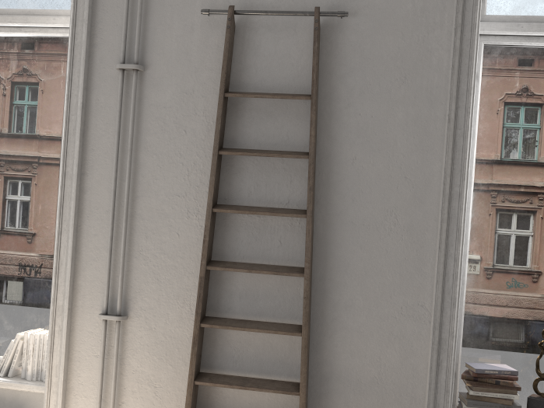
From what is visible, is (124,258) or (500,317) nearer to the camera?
(124,258)

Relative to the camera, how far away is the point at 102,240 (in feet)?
10.5

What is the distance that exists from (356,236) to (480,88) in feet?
3.53

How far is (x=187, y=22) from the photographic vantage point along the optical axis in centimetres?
320

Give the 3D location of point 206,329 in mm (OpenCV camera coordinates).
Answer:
(-299, 572, 3122)

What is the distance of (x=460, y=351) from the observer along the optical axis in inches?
135

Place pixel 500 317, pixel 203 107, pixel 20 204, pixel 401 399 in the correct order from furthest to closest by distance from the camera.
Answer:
1. pixel 20 204
2. pixel 500 317
3. pixel 203 107
4. pixel 401 399

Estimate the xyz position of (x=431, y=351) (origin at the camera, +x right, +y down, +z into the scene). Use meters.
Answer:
(0.68, 0.63, 2.93)

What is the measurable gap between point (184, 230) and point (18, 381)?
1.23 metres

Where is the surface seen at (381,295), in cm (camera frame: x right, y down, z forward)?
(48, 40, 302)

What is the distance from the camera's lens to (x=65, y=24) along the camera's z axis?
149 inches

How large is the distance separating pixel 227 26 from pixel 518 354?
2110 millimetres

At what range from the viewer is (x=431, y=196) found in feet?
9.87

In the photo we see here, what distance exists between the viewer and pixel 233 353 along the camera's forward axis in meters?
3.10

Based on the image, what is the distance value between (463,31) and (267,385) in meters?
1.75

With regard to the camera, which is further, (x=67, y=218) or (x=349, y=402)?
(x=67, y=218)

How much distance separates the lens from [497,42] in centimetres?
348

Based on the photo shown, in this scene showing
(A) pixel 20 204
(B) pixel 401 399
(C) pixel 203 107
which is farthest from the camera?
(A) pixel 20 204

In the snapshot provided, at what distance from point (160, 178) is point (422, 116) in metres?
1.21

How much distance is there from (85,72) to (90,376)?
1424 mm

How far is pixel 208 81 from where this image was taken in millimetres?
3178

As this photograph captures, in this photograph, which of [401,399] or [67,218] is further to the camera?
[67,218]

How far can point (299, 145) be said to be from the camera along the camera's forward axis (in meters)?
3.10
